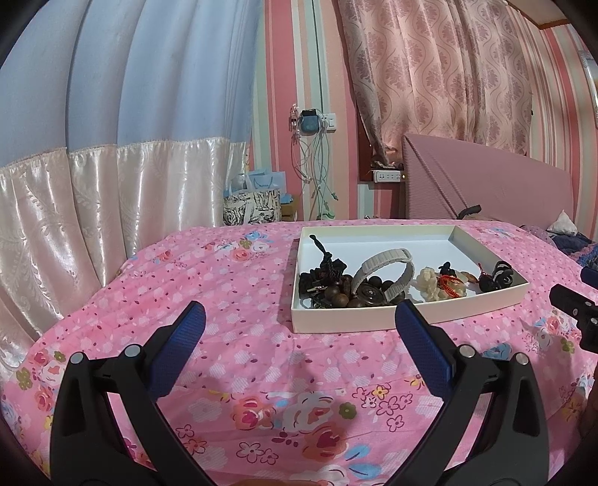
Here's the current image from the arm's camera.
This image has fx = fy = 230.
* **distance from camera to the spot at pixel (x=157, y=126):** 0.402 m
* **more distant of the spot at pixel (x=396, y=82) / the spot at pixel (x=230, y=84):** the spot at pixel (x=396, y=82)
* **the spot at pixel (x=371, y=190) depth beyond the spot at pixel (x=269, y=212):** 0.357 m
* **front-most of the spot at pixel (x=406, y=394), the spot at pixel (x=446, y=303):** the spot at pixel (x=406, y=394)
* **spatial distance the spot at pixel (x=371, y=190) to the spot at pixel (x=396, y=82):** 0.600 m
